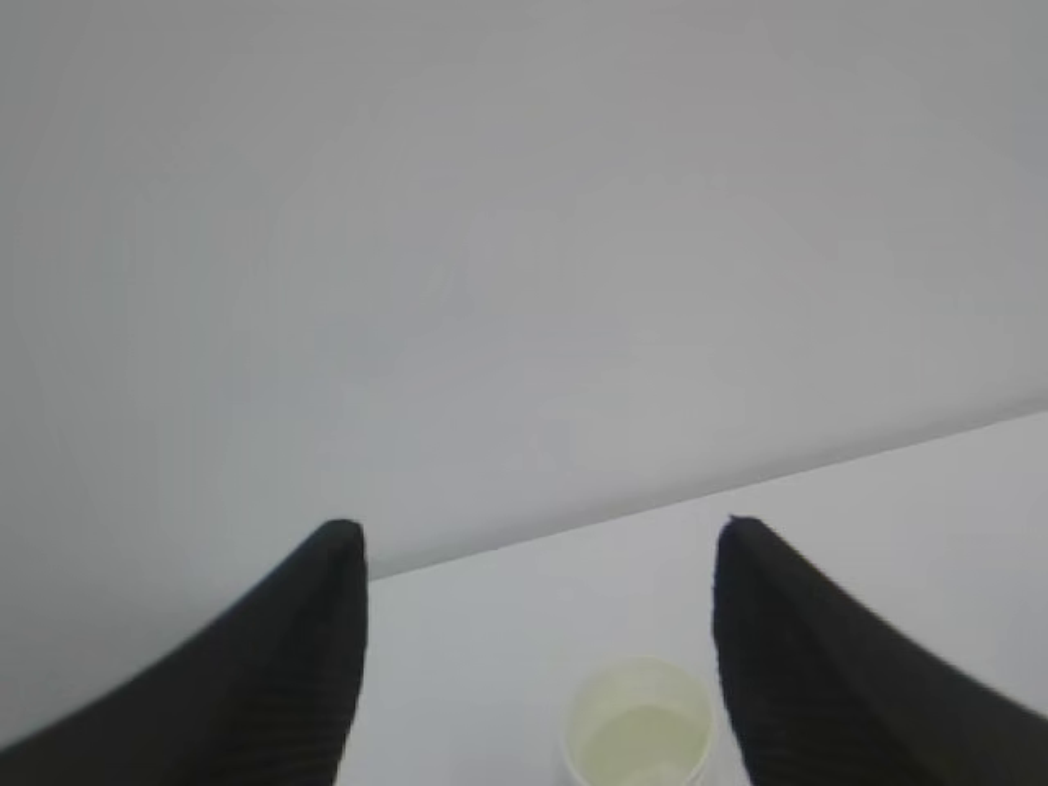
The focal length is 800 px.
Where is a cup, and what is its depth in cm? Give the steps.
Pixel: (639, 729)
Endpoints: (567, 721), (713, 721)
Span in pixels = 713 − 567 = 146 px
Real span ≈ 6.4 cm
Distance from the camera = focal length × real span / span in pixels = 800 × 6.4 / 146 = 35.1 cm
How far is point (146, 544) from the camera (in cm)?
59.7
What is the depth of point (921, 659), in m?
0.08
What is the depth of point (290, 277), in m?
0.51
